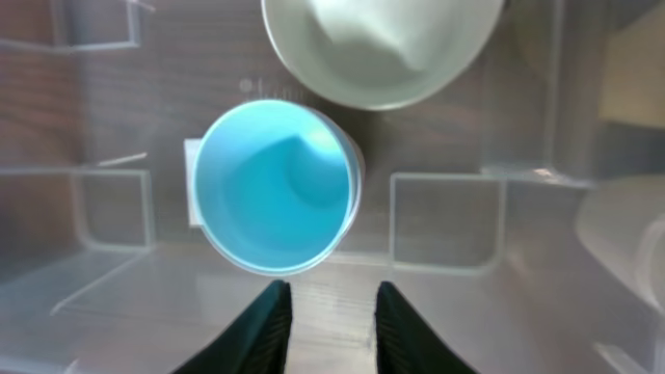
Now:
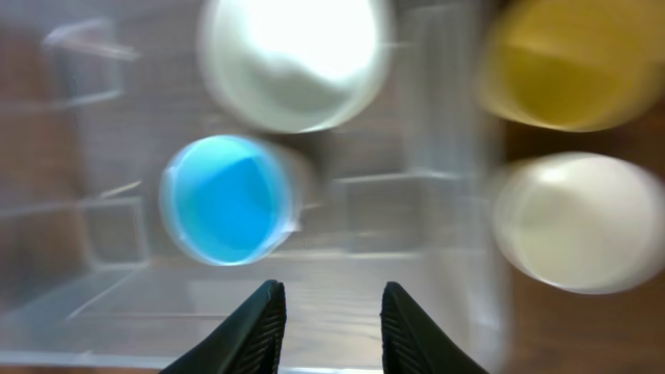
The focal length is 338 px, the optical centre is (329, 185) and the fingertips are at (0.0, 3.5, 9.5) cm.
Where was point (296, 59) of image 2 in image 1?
[366, 22]
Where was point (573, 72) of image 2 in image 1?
out of view
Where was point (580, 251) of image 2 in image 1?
out of view
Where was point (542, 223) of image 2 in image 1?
out of view
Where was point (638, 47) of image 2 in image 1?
out of view
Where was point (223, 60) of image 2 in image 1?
[276, 10]
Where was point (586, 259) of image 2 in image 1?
out of view
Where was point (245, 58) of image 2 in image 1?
[307, 11]
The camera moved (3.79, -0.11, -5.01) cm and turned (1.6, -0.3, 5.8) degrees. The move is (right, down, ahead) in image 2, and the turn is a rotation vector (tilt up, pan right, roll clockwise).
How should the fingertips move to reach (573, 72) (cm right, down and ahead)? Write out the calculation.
In image 1: out of view, so can't triangulate
Estimated depth ~ 19.8 cm
Right of the camera ~ 14.5 cm
Down from the camera ~ -6.7 cm
From the fingertips = (right, down, depth) - fingertips = (14.5, -6.7, 19.8) - (0.0, 3.5, 9.5) = (14.5, -10.2, 10.3) cm
Between the fingers? no
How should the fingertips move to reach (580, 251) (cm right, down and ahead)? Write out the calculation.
In image 1: out of view, so can't triangulate
Estimated depth ~ 19.2 cm
Right of the camera ~ 14.4 cm
Down from the camera ~ 3.8 cm
From the fingertips = (right, down, depth) - fingertips = (14.4, 3.8, 19.2) - (0.0, 3.5, 9.5) = (14.4, 0.3, 9.7) cm
Between the fingers? no
